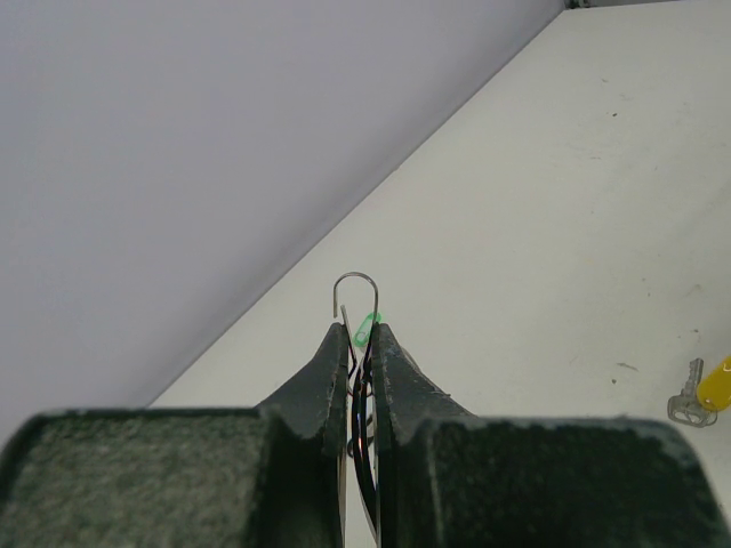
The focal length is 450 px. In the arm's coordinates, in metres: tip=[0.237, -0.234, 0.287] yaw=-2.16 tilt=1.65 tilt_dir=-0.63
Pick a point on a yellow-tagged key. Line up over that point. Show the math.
Yellow-tagged key: pixel (709, 400)
Going straight down, the gripper lands at: (554, 539)
Error right in the image ≈ 0.127 m
Error up in the image ≈ 0.068 m
Image right, in the arm's axes = (cos(yaw), sin(yaw)) = (cos(-2.16), sin(-2.16)) = (-0.556, -0.831)
Image up, in the arm's axes = (-sin(yaw), cos(yaw)) = (0.831, -0.556)
Move = error right × image right + error up × image up = 0.127 × (-0.556, -0.831) + 0.068 × (0.831, -0.556) = (-0.014, -0.143) m
Goal = tip + move = (0.237, -0.234) + (-0.014, -0.143) = (0.223, -0.377) m
Length of the move = √((-0.014)² + (-0.143)²) = 0.144 m
Lined up already (within 0.02 m)? 0.144 ≥ 0.02, so no
